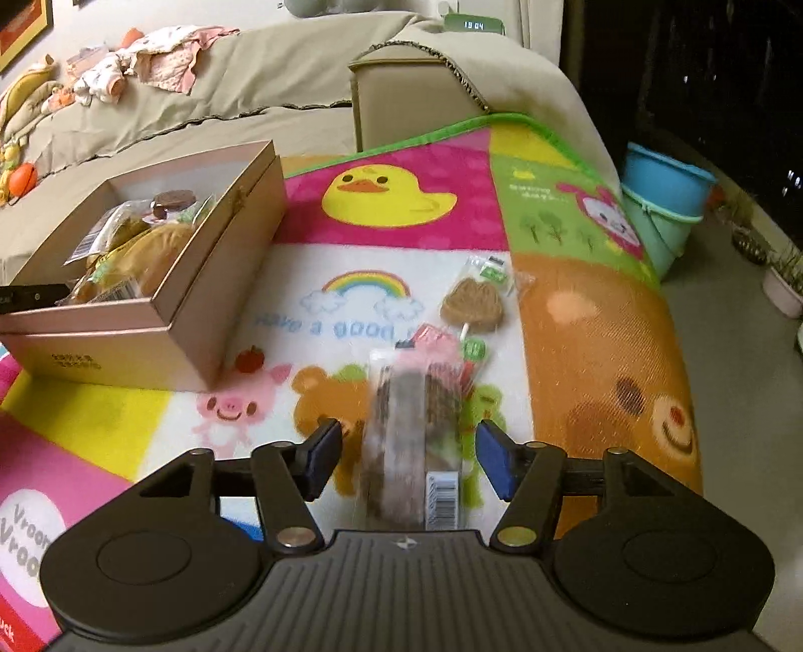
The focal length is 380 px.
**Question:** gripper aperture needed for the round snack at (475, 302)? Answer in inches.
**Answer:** ~1.4 in

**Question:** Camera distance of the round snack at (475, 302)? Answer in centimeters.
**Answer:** ~21.8 cm

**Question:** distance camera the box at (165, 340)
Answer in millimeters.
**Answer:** ~151 mm

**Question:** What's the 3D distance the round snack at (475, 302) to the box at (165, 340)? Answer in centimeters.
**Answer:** ~17.0 cm

